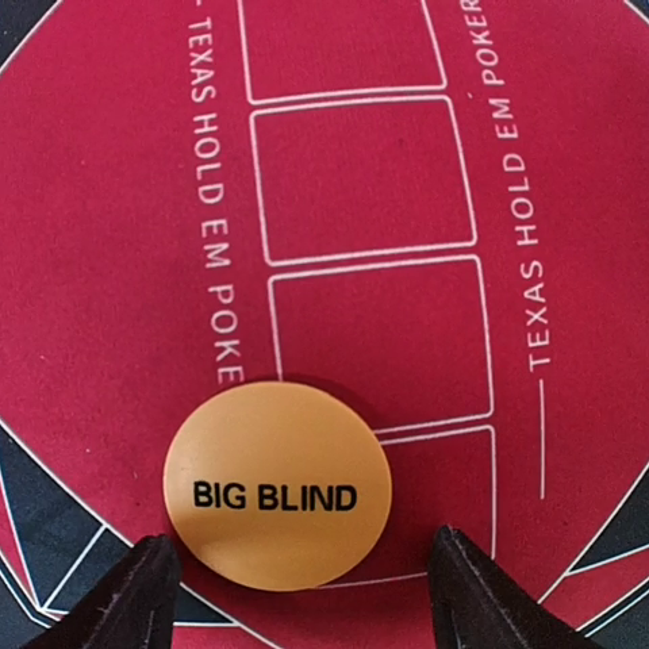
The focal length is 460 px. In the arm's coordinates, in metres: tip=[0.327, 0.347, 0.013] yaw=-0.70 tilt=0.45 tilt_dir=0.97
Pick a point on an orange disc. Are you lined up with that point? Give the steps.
Orange disc: at (279, 479)
Spot straight below the gripper: (300, 557)
Offset right in the image ≈ -0.003 m
Offset up in the image ≈ 0.021 m
Image right, in the arm's axes = (cos(yaw), sin(yaw)) = (cos(-0.70), sin(-0.70)) = (0.765, -0.644)
Image up, in the arm's axes = (-sin(yaw), cos(yaw)) = (0.644, 0.765)
Move = offset right × image right + offset up × image up = -0.003 × (0.765, -0.644) + 0.021 × (0.644, 0.765) = (0.011, 0.018) m
New position = tip + move = (0.327, 0.347) + (0.011, 0.018) = (0.338, 0.365) m
Distance to move = √(0.011² + 0.018²) = 0.021 m
Lined up (within 0.02 m)? 0.021 ≥ 0.02, so no
